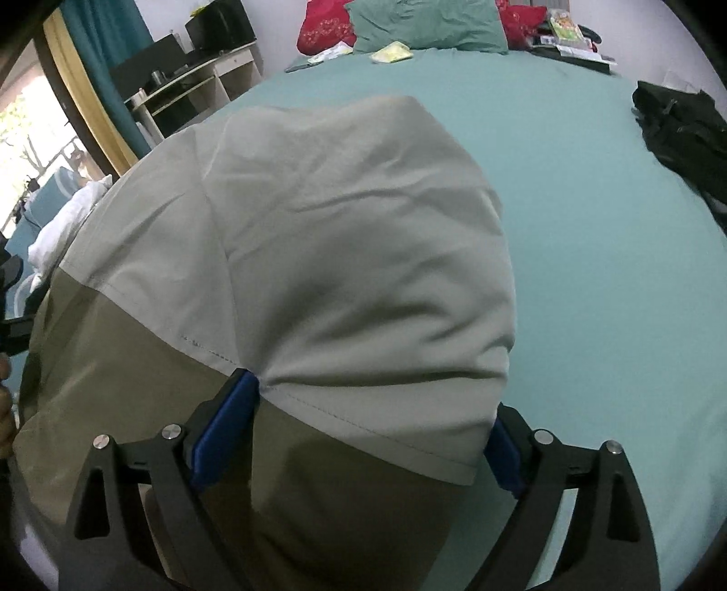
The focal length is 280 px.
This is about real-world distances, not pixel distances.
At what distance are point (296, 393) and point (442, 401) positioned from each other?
0.170 feet

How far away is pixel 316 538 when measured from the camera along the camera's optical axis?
0.242ft

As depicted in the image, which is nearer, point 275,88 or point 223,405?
point 223,405

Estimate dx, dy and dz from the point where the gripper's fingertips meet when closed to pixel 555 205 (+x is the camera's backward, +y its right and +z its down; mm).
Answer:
(-13, 126, -100)

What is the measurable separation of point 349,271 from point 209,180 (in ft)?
0.35

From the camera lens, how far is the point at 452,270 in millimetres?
93

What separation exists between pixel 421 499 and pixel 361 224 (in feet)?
0.33

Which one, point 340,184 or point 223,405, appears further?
point 340,184

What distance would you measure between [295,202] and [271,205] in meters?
0.01

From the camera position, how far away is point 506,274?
93 millimetres

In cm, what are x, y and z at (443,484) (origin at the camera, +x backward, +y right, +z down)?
(-7.8, 2.9, 6.3)

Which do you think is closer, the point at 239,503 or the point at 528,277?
the point at 239,503

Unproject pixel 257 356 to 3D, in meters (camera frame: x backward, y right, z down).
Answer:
(-0.103, -0.041, 0.021)

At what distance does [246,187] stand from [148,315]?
0.292ft

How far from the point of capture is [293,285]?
0.331 ft

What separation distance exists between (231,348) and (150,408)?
0.207ft

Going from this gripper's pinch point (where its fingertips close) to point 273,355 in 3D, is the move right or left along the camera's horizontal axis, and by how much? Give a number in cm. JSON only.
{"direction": "left", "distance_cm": 3.5}

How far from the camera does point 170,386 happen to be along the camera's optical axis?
0.11m

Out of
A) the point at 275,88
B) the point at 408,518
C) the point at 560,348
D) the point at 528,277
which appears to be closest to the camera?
the point at 408,518

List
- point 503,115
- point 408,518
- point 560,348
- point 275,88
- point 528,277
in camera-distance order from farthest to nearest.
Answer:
point 275,88, point 503,115, point 528,277, point 560,348, point 408,518

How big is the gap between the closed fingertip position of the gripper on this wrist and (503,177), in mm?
166

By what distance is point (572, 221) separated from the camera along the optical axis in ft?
0.43

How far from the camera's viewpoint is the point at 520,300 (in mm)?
116

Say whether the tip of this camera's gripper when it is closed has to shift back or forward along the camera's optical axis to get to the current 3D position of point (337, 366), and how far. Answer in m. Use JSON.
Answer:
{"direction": "back", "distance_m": 0.036}

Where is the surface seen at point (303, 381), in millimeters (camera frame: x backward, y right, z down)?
(-96, -21, 29)

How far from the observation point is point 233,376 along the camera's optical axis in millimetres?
96

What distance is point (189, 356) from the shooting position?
113mm
